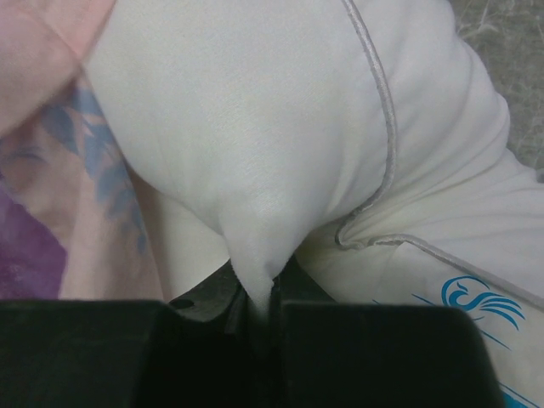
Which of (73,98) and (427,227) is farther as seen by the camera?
(427,227)

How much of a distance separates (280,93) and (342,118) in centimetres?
2.2

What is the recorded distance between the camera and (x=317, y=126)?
0.10 m

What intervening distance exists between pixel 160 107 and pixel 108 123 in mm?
26

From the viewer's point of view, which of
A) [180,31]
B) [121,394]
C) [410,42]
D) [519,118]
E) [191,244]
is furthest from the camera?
[519,118]

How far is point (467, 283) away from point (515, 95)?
346 mm

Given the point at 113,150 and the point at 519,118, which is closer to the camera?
the point at 113,150

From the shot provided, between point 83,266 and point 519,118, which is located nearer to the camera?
point 83,266

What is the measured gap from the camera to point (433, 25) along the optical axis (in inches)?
4.63

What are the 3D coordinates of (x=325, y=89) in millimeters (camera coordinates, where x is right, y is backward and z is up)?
(14, -99, 33)

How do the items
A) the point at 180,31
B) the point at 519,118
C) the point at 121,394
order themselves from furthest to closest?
1. the point at 519,118
2. the point at 180,31
3. the point at 121,394

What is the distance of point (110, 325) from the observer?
0.03 m

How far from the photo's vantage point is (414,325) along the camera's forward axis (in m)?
0.03

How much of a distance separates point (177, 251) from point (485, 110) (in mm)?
147

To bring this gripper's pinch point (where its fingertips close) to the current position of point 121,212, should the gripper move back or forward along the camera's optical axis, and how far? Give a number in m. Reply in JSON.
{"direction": "back", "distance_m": 0.028}

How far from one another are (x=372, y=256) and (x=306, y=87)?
9.2cm

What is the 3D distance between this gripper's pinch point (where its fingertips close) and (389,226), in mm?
58

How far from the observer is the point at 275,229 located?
0.09 m

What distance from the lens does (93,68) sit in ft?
0.33

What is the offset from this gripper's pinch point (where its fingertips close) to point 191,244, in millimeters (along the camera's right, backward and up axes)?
(-34, -3, -1)

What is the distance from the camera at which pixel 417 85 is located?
0.11 meters

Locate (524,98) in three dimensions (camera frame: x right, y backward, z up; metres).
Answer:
(0.282, -0.380, 0.120)

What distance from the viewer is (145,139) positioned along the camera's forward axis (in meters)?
0.10

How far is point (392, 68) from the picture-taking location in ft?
0.36

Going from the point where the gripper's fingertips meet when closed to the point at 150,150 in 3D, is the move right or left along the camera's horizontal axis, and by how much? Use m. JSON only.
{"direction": "left", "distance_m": 0.035}

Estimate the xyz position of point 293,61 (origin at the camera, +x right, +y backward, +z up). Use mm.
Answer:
(4, -95, 40)

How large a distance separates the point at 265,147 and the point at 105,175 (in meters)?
0.06
